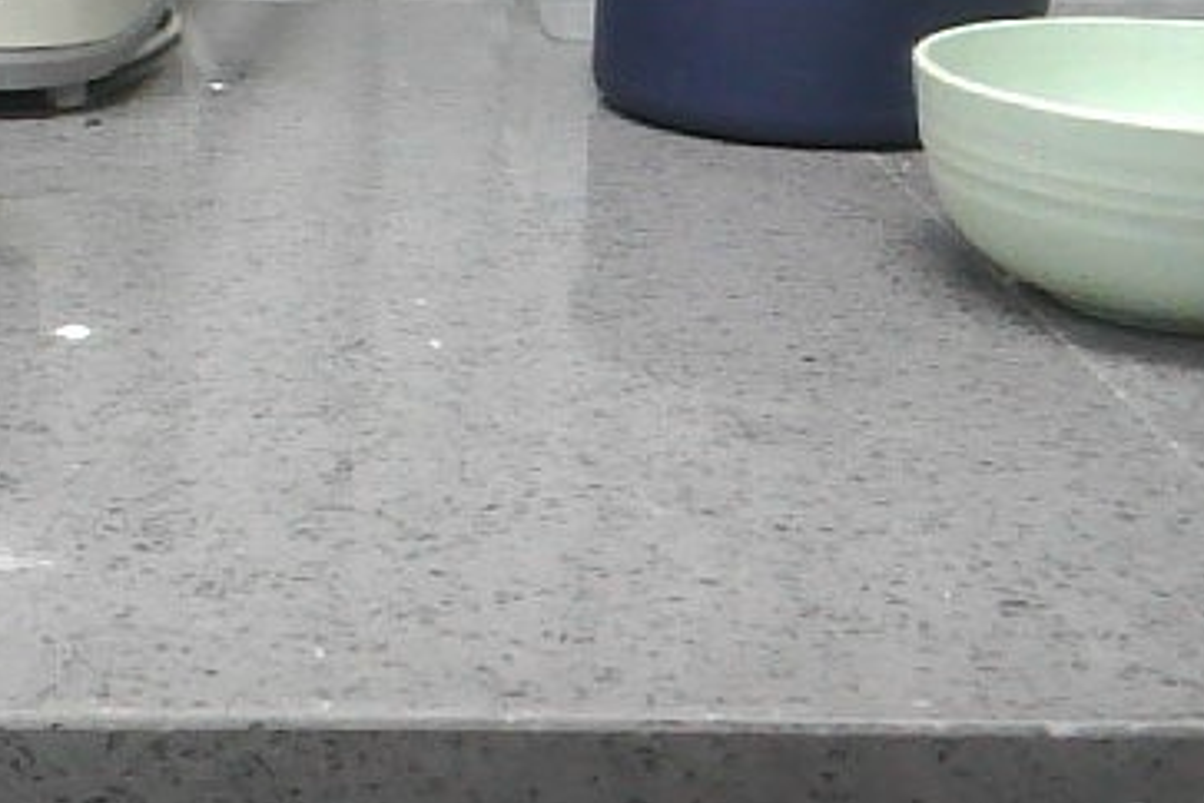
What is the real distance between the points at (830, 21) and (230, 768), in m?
0.375
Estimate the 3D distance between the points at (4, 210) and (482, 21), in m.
0.334
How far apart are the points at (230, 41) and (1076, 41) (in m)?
0.552
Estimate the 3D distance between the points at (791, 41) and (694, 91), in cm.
3.6
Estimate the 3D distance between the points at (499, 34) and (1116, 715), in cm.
66.1
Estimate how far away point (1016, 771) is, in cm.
24.6
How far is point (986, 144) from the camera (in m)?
0.371
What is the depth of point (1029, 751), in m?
0.245
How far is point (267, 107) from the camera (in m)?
0.891
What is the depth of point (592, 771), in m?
0.247
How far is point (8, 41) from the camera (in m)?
0.568
